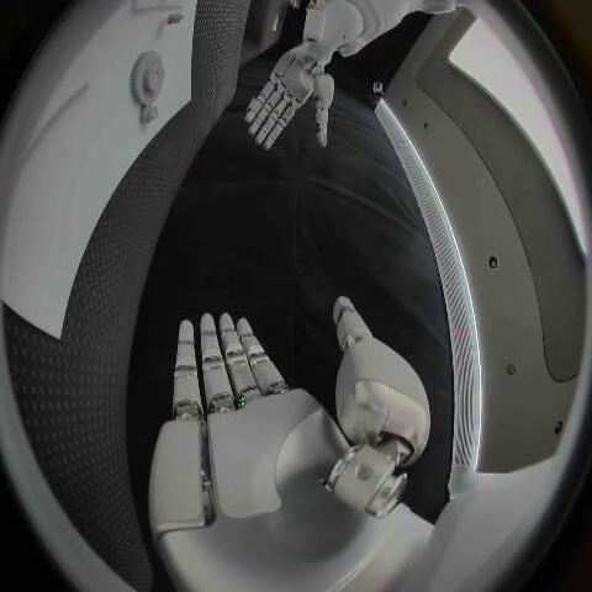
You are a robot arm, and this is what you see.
Which one's nearer, the spot at (x=154, y=200) or the spot at (x=158, y=232)?
A. the spot at (x=154, y=200) B. the spot at (x=158, y=232)
A.
Which object, the spot at (x=200, y=143) or the spot at (x=175, y=160), has more distance to the camera?
A. the spot at (x=175, y=160) B. the spot at (x=200, y=143)
B.
what is distance between the spot at (x=175, y=160) and the spot at (x=154, y=200)
A. 84 mm B. 127 mm
A.
How far into the scene is the spot at (x=169, y=174), counting from the camera?
A. 367 mm B. 222 mm
B.
Distance, the spot at (x=200, y=143) to the spot at (x=158, y=232)?
A. 122 mm B. 417 mm C. 226 mm D. 771 mm
C.
How far back from the lens is the spot at (x=156, y=233)?
A. 372 mm B. 225 mm
B.
Measure the spot at (x=156, y=233) to the spot at (x=169, y=174), straight line.
A. 63 mm B. 132 mm C. 190 mm D. 91 mm
D.
